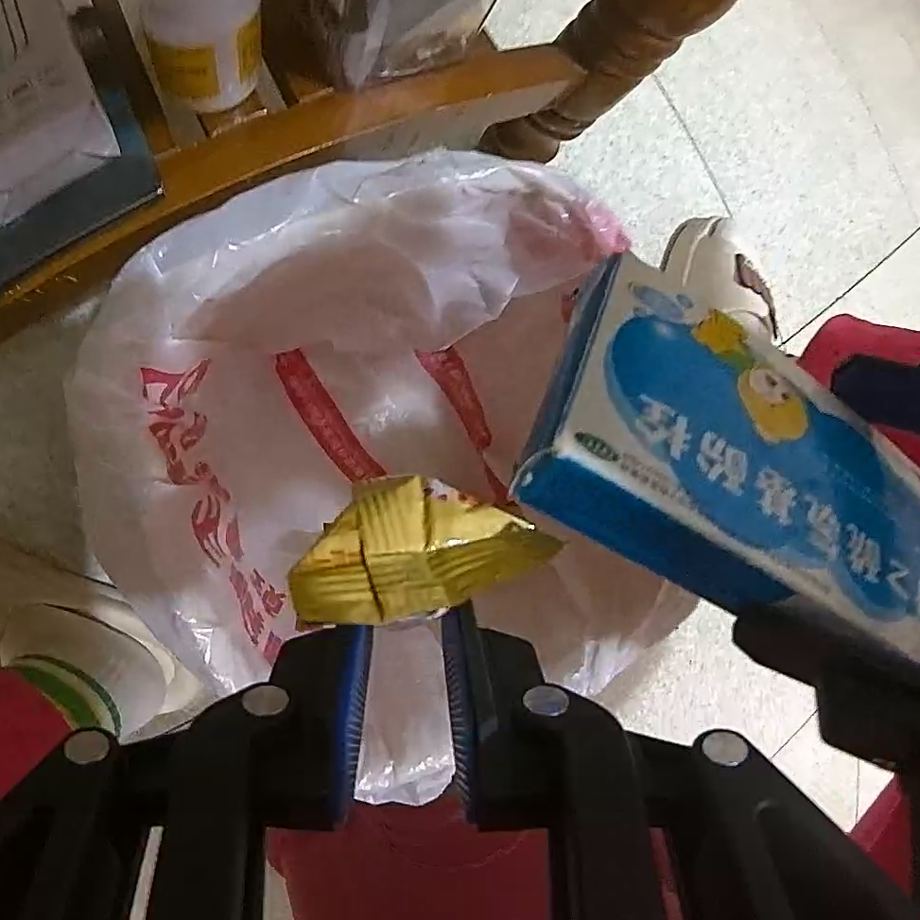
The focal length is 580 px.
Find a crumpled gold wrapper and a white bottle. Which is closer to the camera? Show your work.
Crumpled gold wrapper: pixel (410, 559), depth ~ 8.2 cm
White bottle: pixel (202, 22), depth ~ 16.1 cm
Compare the depths: 8.2 < 16.1
Answer: crumpled gold wrapper
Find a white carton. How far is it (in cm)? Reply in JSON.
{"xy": [3, 34], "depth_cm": 14.4}
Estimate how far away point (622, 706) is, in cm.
48.8
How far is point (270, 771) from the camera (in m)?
0.067
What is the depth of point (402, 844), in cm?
29.2
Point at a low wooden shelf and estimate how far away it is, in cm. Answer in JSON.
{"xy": [259, 149], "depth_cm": 23.2}
